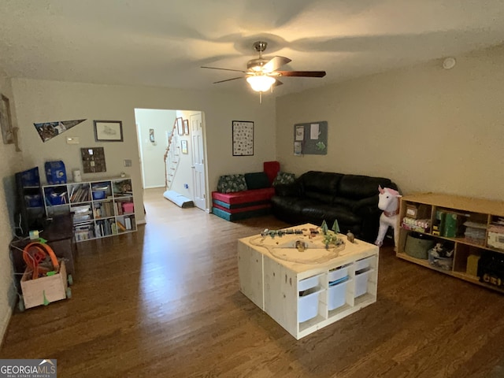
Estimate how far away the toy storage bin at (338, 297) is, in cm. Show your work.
Edges: (345, 280), (329, 310)
True size ~ 28.1 cm
Apparent size = sqrt((345 - 329)**2 + (310 - 280)**2) = 34 px
Focal length ~ 280 px
Distance from the camera = focal length * true size / apparent size = 280 * 28.1 / 34 = 231.4 cm
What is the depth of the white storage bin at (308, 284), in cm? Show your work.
Edges: (297, 287), (319, 280)
True size ~ 17.3 cm
Apparent size = sqrt((319 - 297)**2 + (287 - 280)**2) = 23 px
Distance from the camera = focal length * true size / apparent size = 280 * 17.3 / 23 = 210.6 cm
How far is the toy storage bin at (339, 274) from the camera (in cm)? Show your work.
Edges: (327, 277), (347, 270)
True size ~ 17.2 cm
Apparent size = sqrt((347 - 327)**2 + (277 - 270)**2) = 21 px
Distance from the camera = focal length * true size / apparent size = 280 * 17.2 / 21 = 229.3 cm
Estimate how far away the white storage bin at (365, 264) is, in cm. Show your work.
Edges: (355, 265), (375, 258)
True size ~ 18.4 cm
Apparent size = sqrt((375 - 355)**2 + (265 - 258)**2) = 21 px
Distance from the camera = focal length * true size / apparent size = 280 * 18.4 / 21 = 245.3 cm
